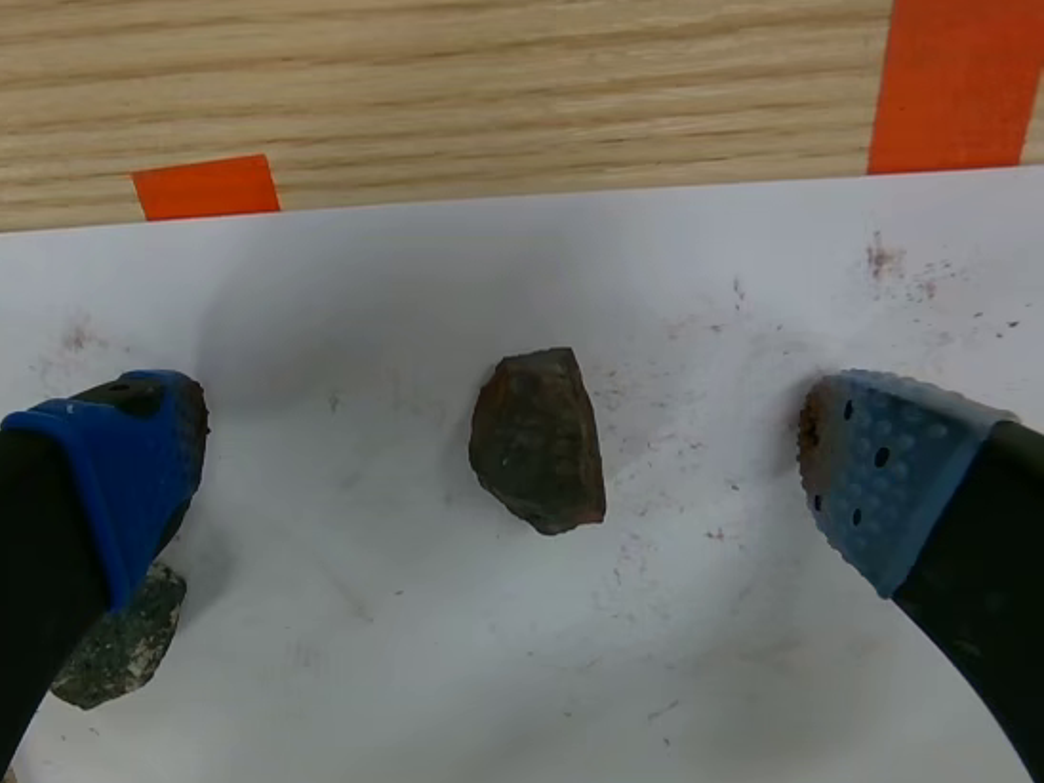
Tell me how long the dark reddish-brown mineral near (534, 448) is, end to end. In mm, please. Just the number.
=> 27
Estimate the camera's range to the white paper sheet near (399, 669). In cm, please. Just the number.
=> 14.3
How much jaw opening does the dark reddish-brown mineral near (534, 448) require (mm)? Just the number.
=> 19
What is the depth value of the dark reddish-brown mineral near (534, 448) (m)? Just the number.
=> 0.103
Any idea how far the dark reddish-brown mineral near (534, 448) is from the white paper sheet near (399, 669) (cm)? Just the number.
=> 6.3
